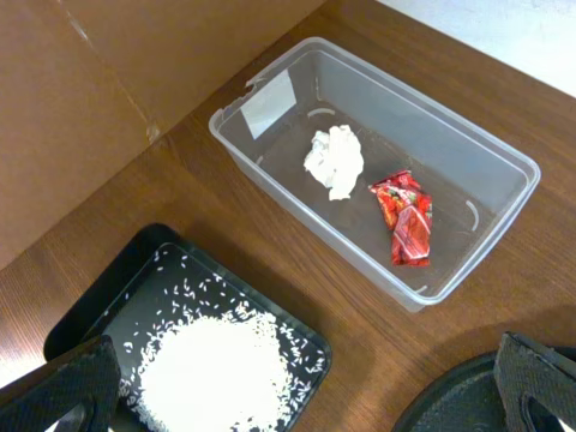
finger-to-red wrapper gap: 366 mm
